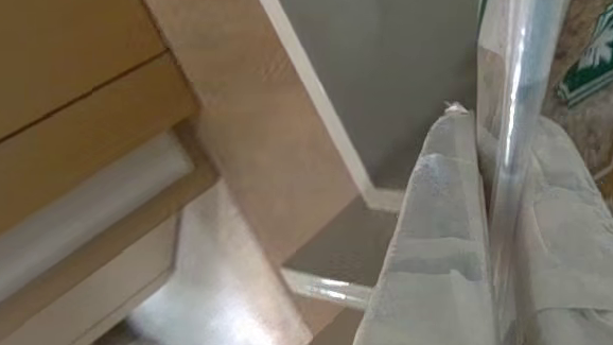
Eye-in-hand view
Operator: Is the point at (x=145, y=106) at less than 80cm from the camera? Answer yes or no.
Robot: No.
